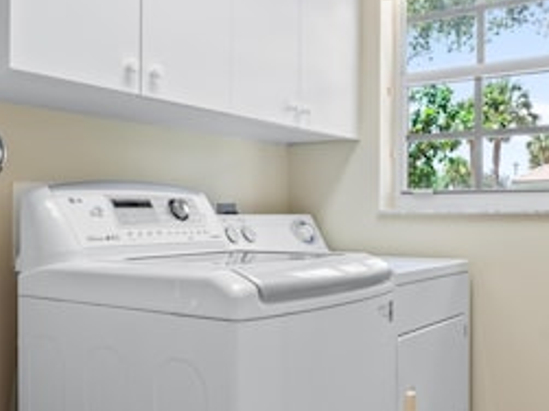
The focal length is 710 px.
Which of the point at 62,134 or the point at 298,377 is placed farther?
the point at 62,134

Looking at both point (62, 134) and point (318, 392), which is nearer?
point (318, 392)

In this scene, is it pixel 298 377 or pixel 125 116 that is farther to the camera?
pixel 125 116

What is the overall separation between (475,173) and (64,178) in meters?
1.53

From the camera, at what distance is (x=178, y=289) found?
4.58 ft

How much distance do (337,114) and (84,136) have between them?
3.40ft

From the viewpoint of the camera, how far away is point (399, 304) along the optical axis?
82.1 inches

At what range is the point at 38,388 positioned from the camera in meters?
1.64

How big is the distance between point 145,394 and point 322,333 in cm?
39

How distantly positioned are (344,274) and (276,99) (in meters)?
0.89

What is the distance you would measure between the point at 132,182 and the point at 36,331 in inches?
24.3

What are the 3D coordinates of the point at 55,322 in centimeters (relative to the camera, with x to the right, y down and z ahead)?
(-52, 27, 162)

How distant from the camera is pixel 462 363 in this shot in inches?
101

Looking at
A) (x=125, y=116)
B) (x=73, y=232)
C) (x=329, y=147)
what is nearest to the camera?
(x=73, y=232)

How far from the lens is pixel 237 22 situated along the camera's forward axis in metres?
2.11

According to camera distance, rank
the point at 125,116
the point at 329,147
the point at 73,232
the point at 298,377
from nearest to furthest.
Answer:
the point at 298,377, the point at 73,232, the point at 125,116, the point at 329,147

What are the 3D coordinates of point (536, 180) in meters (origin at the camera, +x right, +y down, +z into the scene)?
(0.90, -0.09, 2.64)

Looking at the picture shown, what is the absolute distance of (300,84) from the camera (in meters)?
2.45

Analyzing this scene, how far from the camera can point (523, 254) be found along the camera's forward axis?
2570 millimetres

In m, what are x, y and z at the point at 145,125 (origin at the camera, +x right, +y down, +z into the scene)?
(-0.42, -0.26, 2.28)

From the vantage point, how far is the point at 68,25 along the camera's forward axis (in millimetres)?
1564

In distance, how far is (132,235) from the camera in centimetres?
189

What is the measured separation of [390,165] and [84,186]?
139 centimetres
